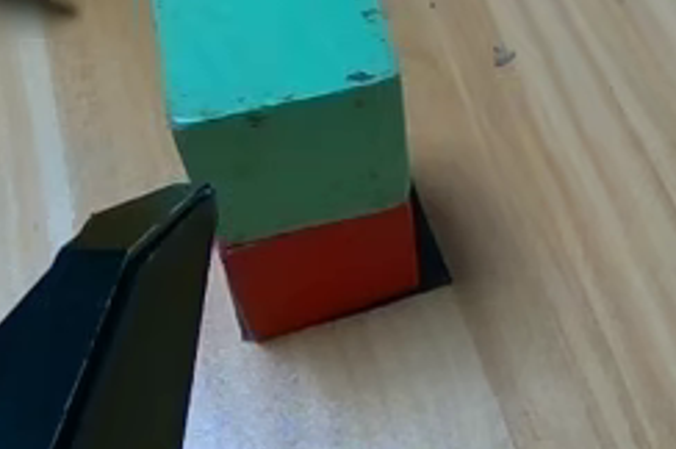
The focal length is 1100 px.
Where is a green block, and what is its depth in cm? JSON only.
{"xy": [286, 112], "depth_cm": 18.9}
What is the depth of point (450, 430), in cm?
22.6
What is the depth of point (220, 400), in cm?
23.4
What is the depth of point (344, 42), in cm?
19.3
